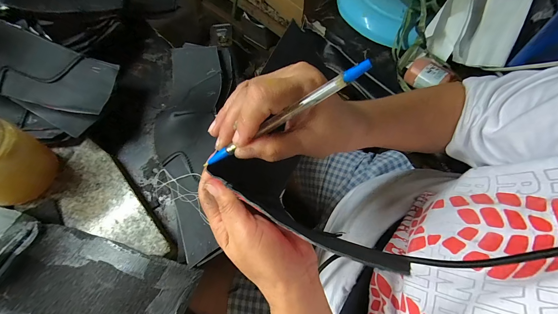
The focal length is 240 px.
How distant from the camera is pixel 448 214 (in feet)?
0.77

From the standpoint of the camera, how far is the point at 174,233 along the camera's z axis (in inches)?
10.65

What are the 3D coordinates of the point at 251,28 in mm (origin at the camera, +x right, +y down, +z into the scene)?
(-126, -583, 1106)

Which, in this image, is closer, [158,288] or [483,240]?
[483,240]

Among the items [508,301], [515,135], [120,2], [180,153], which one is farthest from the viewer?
[120,2]

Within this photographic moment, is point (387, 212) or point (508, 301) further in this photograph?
point (387, 212)

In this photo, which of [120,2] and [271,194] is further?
[120,2]

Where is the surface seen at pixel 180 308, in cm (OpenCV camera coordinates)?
(-9.6, 14.7, 23.8)

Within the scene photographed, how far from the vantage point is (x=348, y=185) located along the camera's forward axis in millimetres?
450

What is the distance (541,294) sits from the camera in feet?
0.50

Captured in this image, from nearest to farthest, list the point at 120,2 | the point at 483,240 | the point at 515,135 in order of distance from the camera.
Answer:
the point at 483,240, the point at 515,135, the point at 120,2

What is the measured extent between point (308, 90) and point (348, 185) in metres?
0.32

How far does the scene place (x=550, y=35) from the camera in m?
0.35

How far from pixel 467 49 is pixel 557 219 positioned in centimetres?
40.0

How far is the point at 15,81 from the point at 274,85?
0.34 m

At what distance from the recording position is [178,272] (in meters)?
0.24

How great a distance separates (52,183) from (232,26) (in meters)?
1.20

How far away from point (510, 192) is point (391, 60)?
15.01 inches

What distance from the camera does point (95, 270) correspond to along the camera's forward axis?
237 mm

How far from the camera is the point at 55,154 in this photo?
0.30 m

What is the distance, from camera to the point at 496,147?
0.803 ft

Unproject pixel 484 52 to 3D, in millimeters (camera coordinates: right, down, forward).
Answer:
(371, -189, 441)

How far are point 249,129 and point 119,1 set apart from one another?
388mm
